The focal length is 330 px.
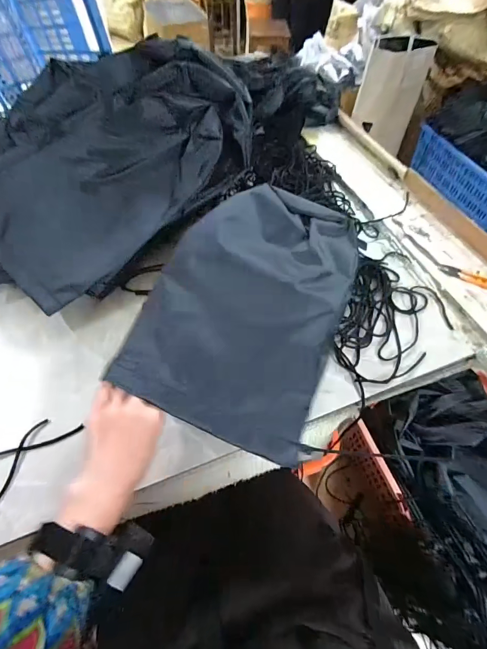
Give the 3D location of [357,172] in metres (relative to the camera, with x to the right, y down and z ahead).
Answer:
(0.246, -0.328, 0.703)

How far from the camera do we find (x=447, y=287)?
53.3cm

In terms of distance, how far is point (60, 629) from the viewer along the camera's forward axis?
0.817ft

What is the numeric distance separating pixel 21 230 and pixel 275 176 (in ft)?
1.530

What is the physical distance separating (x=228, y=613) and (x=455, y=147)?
1760 mm

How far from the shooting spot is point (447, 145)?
1.412m

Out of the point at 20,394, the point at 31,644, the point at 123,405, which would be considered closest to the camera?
the point at 31,644

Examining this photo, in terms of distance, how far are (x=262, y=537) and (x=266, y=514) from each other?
0.032 meters

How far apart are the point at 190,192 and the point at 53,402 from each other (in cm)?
38.0

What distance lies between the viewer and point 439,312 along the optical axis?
512mm

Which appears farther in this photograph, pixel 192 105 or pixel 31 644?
pixel 192 105

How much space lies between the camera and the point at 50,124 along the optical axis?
1.936ft

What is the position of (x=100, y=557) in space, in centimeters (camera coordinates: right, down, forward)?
(-12.9, 21.0, 29.3)

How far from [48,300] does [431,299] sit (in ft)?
1.958

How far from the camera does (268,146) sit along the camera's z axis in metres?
0.717

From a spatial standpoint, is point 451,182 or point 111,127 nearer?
point 111,127

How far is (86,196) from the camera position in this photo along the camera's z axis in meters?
0.583

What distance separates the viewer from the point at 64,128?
59.5 centimetres

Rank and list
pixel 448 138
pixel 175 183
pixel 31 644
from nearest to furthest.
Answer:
pixel 31 644
pixel 175 183
pixel 448 138

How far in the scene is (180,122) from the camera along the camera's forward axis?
596 mm

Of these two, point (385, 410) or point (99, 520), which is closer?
point (99, 520)

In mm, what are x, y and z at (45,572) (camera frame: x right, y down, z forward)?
(-158, 199, 260)

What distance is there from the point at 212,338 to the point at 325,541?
36.8 centimetres
